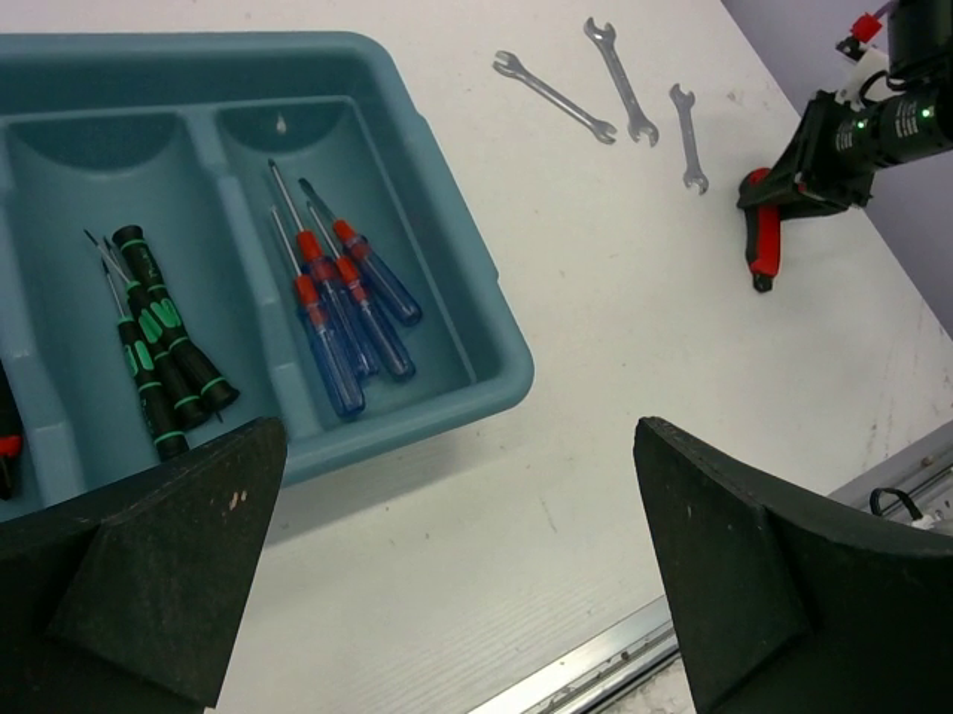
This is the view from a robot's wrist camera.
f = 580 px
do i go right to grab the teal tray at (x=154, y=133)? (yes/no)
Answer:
no
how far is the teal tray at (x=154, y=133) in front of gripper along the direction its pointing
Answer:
11.3 inches
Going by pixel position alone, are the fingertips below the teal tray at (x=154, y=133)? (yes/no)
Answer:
yes
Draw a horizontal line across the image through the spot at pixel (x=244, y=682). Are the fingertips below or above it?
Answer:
above
